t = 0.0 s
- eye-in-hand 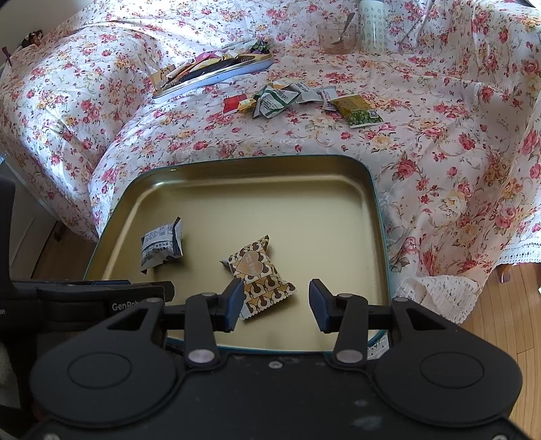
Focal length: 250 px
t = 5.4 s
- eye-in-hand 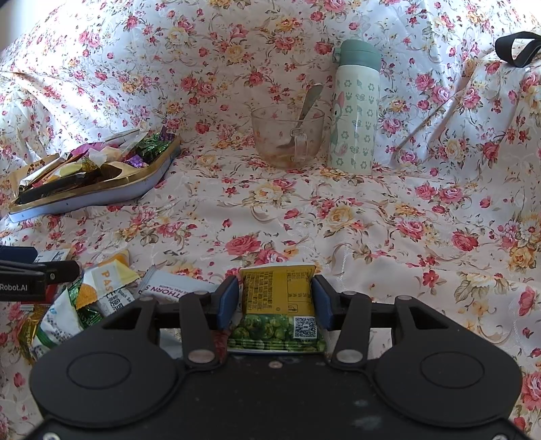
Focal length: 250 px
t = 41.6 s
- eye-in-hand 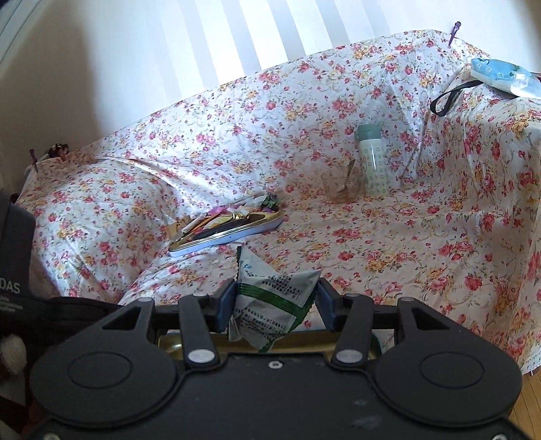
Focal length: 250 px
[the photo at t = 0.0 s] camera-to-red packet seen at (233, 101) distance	40cm
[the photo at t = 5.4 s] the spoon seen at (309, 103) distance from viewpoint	26cm
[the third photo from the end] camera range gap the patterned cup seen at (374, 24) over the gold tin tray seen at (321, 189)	15cm
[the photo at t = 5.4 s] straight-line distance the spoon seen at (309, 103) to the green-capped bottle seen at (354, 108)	8cm
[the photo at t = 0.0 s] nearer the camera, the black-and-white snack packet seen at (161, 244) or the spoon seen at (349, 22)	the black-and-white snack packet
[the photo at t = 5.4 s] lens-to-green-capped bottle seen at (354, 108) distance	29cm
